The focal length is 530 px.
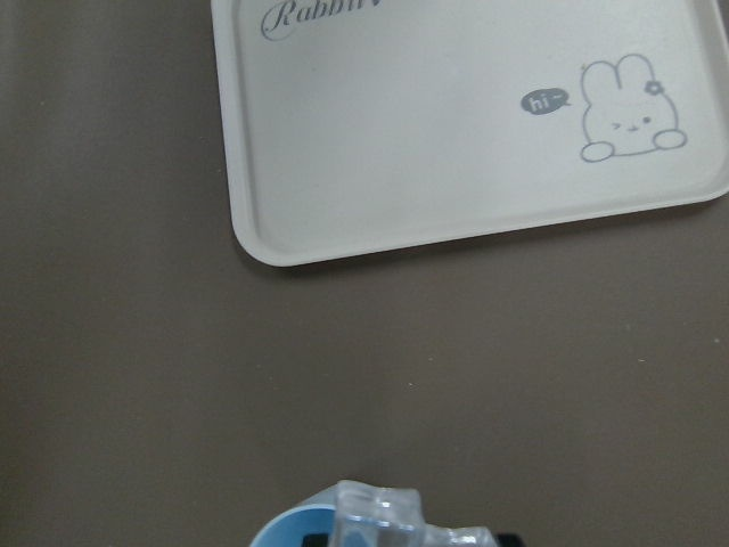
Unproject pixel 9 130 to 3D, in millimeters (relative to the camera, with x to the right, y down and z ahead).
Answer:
(-258, -102, 379)

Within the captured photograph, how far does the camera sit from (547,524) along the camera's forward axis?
0.292 meters

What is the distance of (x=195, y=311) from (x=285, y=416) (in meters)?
0.089

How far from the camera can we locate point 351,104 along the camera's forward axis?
34.1 centimetres

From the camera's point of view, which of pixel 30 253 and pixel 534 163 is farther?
pixel 30 253

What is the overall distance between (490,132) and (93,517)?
1.135 feet

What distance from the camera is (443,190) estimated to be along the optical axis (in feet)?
1.064

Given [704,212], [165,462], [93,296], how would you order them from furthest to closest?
[93,296] > [165,462] > [704,212]

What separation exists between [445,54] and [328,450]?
0.258m

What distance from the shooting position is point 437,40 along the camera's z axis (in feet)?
1.110

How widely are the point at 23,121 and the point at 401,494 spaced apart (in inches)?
15.05

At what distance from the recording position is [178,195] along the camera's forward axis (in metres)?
0.352

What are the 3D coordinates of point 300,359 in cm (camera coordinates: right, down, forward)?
(-4.1, 5.4, 32.5)

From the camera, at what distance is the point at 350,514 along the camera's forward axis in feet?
0.482

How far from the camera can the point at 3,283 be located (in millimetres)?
363

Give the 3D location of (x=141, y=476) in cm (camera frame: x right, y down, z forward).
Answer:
(-14.0, 12.9, 33.0)

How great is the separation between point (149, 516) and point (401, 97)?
30.7cm

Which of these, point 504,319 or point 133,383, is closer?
point 504,319

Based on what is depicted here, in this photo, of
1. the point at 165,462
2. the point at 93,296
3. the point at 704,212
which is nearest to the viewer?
the point at 704,212

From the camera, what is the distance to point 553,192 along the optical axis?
12.37 inches

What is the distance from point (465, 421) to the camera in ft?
1.003

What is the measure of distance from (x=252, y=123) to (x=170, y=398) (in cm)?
18.6

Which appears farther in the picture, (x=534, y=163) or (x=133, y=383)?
(x=133, y=383)
